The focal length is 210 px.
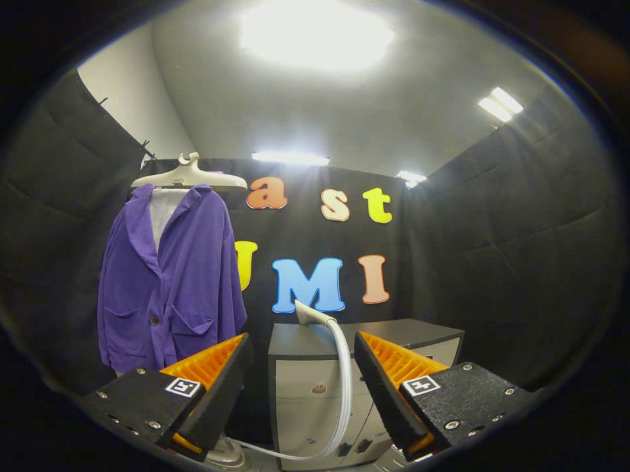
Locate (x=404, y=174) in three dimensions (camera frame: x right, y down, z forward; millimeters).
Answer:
(1328, -1057, 2875)

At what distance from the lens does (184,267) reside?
42.2 cm

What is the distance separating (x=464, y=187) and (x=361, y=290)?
0.821 meters

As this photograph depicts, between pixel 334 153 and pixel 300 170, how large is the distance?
1.720 metres

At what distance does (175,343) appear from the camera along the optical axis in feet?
1.130

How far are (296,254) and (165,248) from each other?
27.85 inches

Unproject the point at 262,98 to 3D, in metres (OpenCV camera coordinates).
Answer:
(-0.526, -1.704, 1.794)

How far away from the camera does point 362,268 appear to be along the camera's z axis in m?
1.094

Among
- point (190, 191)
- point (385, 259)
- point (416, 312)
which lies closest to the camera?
point (190, 191)

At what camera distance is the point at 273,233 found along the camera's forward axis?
110.7 cm

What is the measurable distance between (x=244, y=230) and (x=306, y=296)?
1.665ft

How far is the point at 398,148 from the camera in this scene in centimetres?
250.1

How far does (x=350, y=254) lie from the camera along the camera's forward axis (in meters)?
1.115

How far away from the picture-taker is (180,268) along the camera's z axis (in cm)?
40.9

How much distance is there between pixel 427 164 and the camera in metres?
2.720

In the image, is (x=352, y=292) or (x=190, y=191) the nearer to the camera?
(x=190, y=191)

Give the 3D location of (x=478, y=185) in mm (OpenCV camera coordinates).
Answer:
(801, -289, 797)

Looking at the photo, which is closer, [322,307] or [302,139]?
[322,307]

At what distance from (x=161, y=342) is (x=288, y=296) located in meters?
0.708

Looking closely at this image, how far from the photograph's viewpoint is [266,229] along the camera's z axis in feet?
3.648

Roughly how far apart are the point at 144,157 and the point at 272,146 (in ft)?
6.089

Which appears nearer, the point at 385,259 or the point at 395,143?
the point at 385,259

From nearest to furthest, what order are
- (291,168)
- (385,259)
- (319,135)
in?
(385,259) → (291,168) → (319,135)
